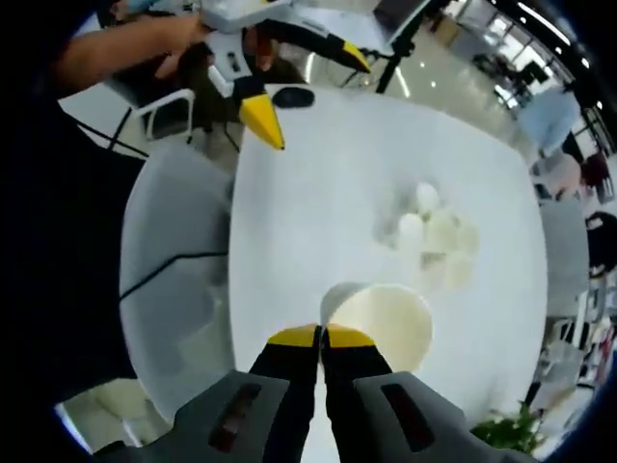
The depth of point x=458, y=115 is 158 cm.
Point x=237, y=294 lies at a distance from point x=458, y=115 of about 255 cm.
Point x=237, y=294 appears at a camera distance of 32 cm.
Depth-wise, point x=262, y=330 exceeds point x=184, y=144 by 7 cm.
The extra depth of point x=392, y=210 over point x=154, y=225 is 17 cm.
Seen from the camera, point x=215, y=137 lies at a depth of 107 cm.
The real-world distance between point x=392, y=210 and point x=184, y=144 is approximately 39 cm.
